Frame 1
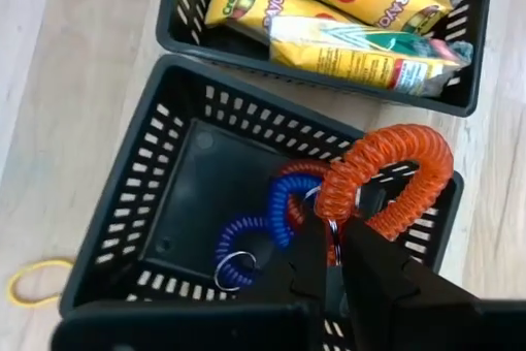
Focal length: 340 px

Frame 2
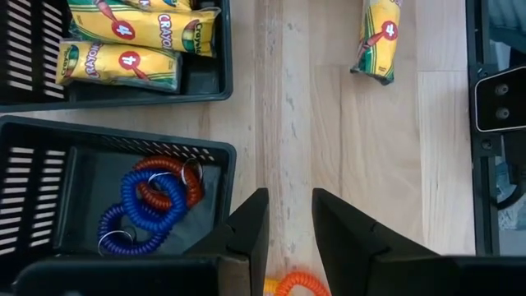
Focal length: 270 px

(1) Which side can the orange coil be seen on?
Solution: Left
